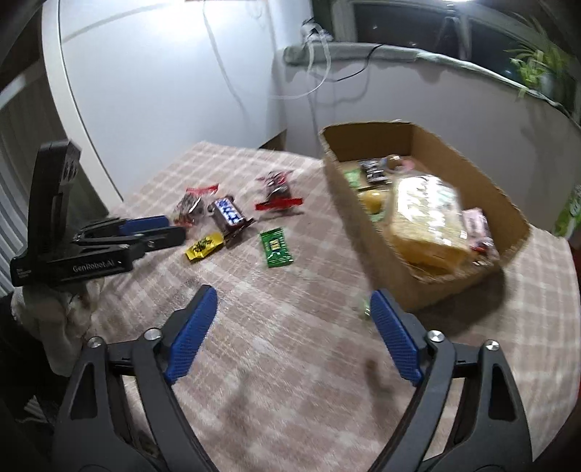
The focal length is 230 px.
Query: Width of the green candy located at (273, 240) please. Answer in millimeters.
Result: 22 millimeters
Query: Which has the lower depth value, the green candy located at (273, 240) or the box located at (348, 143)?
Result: the green candy
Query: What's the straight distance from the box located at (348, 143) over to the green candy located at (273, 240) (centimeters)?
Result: 18.7 centimeters
